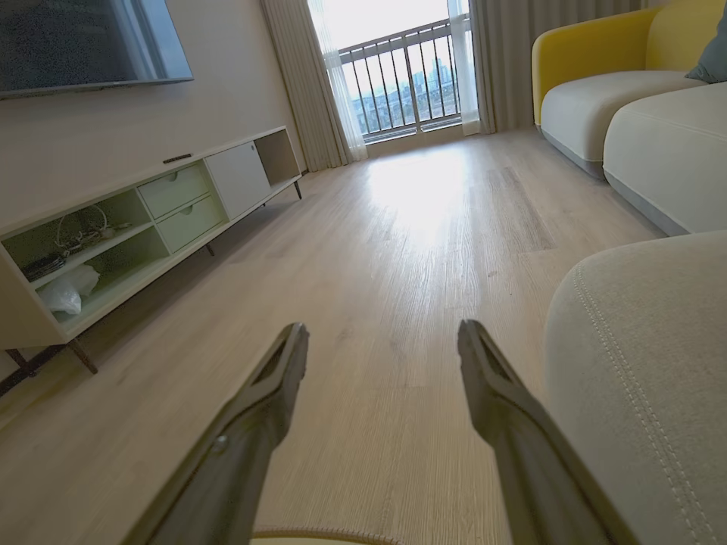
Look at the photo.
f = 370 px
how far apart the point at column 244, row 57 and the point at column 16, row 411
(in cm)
257.5

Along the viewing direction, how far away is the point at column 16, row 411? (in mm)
1170

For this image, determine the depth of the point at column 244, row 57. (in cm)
276.9

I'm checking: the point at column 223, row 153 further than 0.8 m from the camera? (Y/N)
Y.

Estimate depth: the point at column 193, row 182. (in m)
1.679

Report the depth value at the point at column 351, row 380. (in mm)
883

